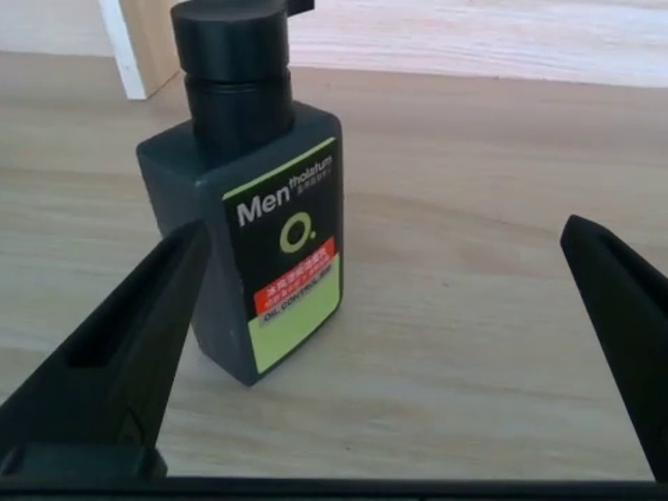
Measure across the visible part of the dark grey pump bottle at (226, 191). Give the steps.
True size ≈ 6.9 cm
Opposite edges: (147, 194), (342, 189)
Size in pixels = sqrt((342 - 147)^2 + (194 - 189)^2) = 195 px
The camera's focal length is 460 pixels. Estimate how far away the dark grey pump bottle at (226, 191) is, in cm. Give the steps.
Distance = focal length * true size / size in pixels = 460 * 6.9 / 195 = 16.3 cm
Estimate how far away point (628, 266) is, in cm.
10.0
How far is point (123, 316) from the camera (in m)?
0.09
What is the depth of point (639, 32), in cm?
40.6
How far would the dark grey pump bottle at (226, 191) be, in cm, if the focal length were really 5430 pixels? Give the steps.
Distance = focal length * true size / size in pixels = 5430 * 6.9 / 195 = 192.1 cm
